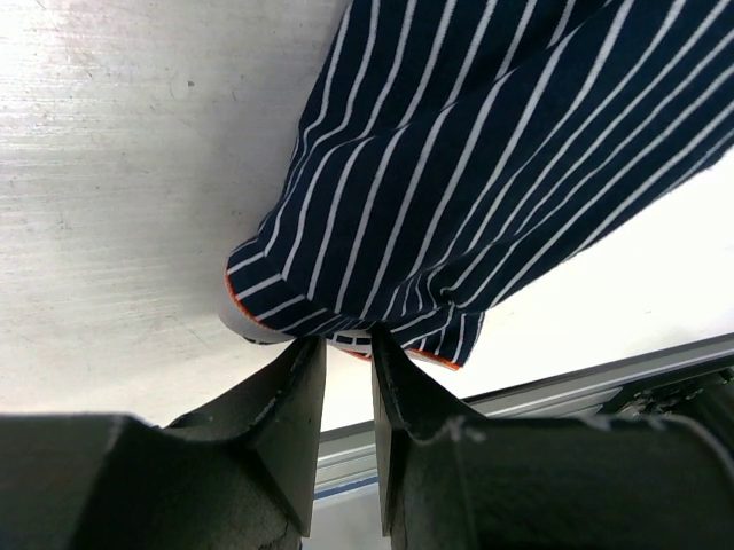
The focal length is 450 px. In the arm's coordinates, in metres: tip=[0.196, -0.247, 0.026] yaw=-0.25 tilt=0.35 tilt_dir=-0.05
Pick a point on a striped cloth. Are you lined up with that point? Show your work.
Striped cloth: pixel (439, 165)
Spot straight below the gripper: (349, 332)
Gap right in the image ≈ 0.020 m
Gap up in the image ≈ 0.065 m
Image right, in the arm's axes = (cos(yaw), sin(yaw)) = (cos(-0.25), sin(-0.25)) = (0.969, -0.247)
Image up, in the arm's axes = (-sin(yaw), cos(yaw)) = (0.247, 0.969)
Move = gap right × image right + gap up × image up = 0.020 × (0.969, -0.247) + 0.065 × (0.247, 0.969) = (0.035, 0.058) m
Target = tip + move = (0.196, -0.247) + (0.035, 0.058) = (0.231, -0.189) m
Distance to move = √(0.035² + 0.058²) = 0.068 m
Lined up (within 0.02 m)? 0.068 ≥ 0.02, so no
